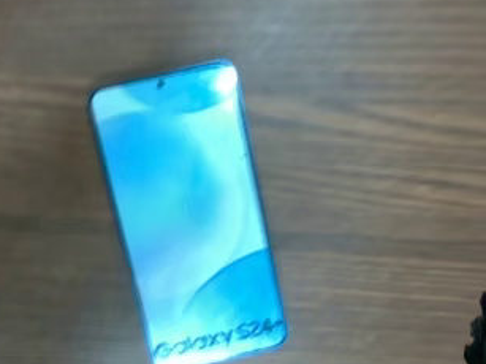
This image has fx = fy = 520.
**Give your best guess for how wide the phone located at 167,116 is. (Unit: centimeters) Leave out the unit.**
7.3

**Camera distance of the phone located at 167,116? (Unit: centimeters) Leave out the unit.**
25.7

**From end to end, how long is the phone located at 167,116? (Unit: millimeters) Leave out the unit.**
154

